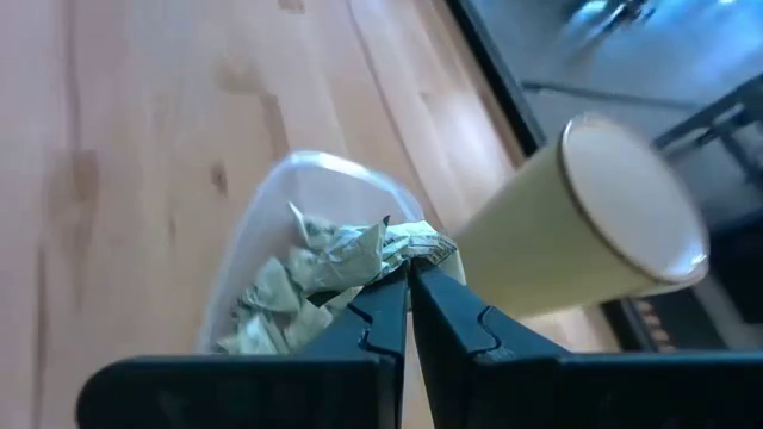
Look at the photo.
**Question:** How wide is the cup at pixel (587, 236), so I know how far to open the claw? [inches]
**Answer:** 4 inches.

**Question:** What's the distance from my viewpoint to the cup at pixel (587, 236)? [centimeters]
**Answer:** 17 centimeters.

